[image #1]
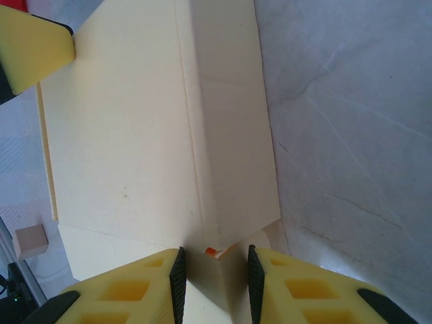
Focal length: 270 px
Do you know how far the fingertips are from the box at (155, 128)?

5.3 cm.

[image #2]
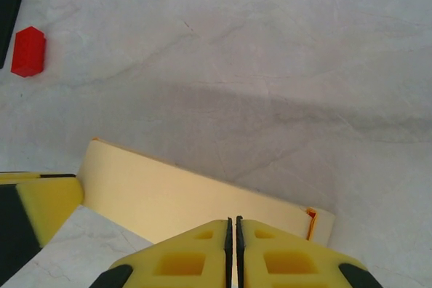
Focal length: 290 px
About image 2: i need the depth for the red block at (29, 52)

38.1 cm.

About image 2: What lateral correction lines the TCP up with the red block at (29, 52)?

Left by 27.2 cm.

